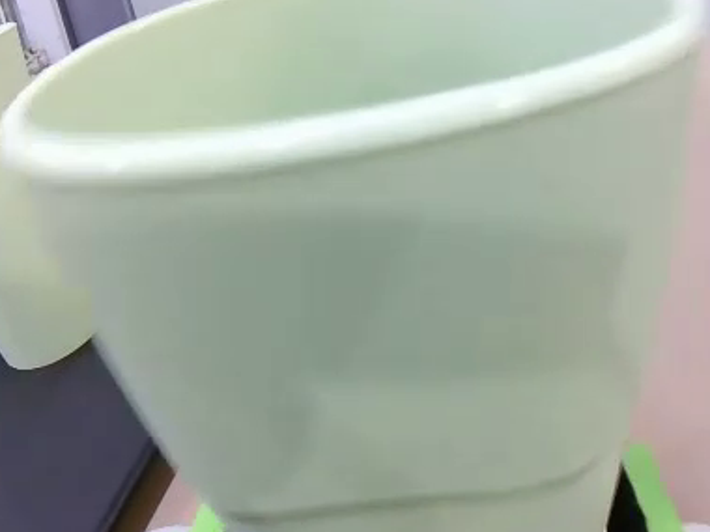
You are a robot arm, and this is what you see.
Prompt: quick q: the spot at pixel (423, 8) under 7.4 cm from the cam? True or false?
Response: false

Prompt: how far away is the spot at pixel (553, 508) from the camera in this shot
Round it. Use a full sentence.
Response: From where the picture was taken, the spot at pixel (553, 508) is about 8 cm away.

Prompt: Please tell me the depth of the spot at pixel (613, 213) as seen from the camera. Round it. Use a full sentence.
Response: Along the camera's viewing axis, the spot at pixel (613, 213) is 6 cm out.

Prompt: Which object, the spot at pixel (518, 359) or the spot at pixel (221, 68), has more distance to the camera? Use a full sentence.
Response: Of the spot at pixel (518, 359) and the spot at pixel (221, 68), the camera is farther from the spot at pixel (221, 68).

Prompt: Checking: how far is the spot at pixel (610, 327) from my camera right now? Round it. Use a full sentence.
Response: From where the picture was taken, the spot at pixel (610, 327) is about 7 cm away.

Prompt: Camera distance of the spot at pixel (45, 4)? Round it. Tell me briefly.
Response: The depth of the spot at pixel (45, 4) is 425 cm.

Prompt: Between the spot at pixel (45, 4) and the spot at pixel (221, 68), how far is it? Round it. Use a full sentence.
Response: Going straight from the spot at pixel (221, 68) to the spot at pixel (45, 4) covers 503 cm.

